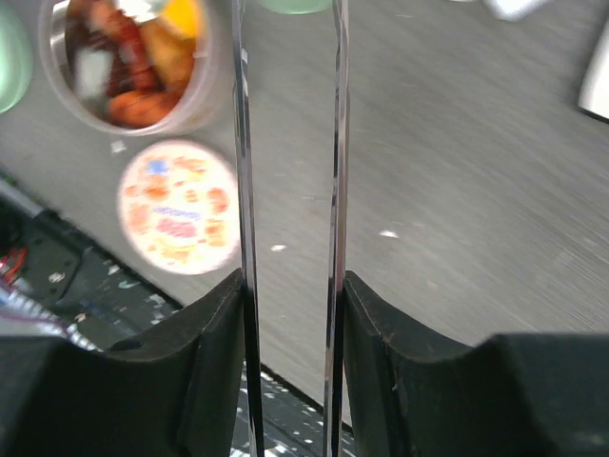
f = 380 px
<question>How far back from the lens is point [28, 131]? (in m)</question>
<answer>0.384</answer>
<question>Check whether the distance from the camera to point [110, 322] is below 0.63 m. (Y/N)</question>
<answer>Y.</answer>
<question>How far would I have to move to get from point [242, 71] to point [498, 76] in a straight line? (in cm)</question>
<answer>21.7</answer>
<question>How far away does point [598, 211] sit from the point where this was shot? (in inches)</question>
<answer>12.4</answer>
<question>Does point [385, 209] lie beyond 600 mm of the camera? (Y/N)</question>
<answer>N.</answer>
